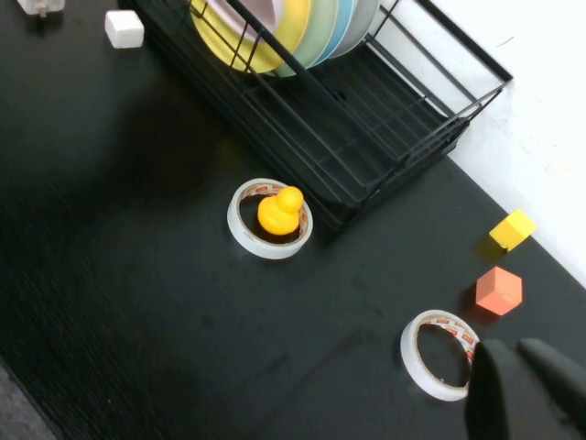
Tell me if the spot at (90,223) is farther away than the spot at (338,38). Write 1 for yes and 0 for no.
0
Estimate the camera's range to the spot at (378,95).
0.788 metres.
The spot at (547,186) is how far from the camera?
0.757 metres.
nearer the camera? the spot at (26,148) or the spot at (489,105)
The spot at (26,148).
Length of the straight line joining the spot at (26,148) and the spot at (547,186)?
0.639 metres.
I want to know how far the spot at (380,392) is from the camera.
0.546 metres.
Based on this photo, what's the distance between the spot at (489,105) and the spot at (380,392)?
0.432 metres.
